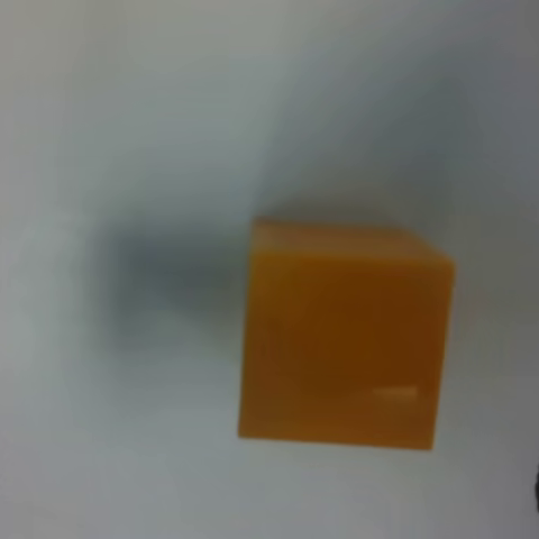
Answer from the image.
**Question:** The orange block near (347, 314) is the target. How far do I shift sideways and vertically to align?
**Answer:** right by 2.2 cm, up by 1.1 cm

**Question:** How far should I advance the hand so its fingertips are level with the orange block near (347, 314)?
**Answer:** 2.6 cm

